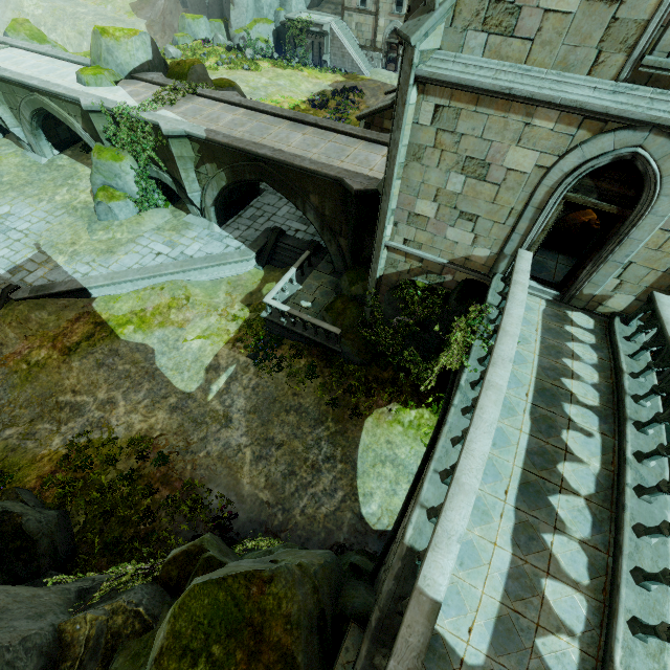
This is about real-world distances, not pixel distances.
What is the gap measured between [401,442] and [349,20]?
4419 centimetres

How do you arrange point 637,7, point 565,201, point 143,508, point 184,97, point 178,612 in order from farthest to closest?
point 184,97 > point 143,508 > point 565,201 > point 637,7 > point 178,612

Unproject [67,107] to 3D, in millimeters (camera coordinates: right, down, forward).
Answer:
(-13973, -11895, 17500)

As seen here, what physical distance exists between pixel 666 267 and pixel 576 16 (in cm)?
555

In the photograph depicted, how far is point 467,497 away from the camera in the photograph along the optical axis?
4762 mm

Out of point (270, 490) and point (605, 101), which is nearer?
point (605, 101)

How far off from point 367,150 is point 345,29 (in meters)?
33.1

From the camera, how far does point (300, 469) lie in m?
12.4

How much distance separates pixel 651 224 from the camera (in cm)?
717

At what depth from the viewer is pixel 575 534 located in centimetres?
575

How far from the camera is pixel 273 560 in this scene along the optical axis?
6.83 meters

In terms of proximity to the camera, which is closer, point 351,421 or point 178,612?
point 178,612

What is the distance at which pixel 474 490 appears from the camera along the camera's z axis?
4801 mm

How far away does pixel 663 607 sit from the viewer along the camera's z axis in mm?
4980

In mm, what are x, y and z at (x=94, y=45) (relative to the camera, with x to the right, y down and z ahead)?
(-12842, -15472, 17906)

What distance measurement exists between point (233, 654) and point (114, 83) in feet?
80.4

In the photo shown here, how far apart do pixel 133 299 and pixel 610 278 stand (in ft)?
61.4

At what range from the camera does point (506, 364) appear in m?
5.90

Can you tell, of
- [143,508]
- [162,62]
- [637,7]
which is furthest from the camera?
[162,62]

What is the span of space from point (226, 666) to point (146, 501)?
8940mm

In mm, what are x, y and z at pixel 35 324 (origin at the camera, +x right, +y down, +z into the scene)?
(-13730, -503, 15336)

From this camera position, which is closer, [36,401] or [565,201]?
[565,201]

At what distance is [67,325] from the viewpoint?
15516 millimetres
